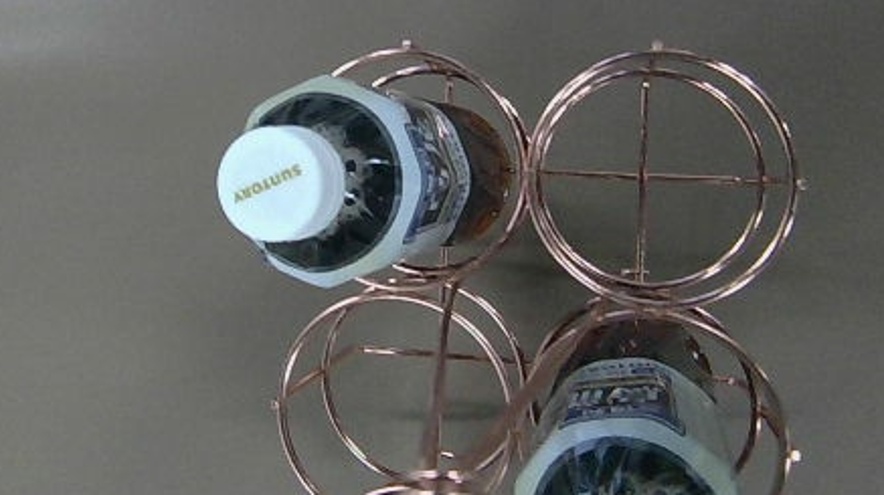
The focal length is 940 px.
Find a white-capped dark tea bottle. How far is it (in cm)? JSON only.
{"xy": [363, 199], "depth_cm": 32.5}
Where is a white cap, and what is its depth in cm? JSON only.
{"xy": [282, 178], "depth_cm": 30.2}
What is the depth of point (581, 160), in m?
0.505
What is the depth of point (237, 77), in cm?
53.3
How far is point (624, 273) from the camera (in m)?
0.495
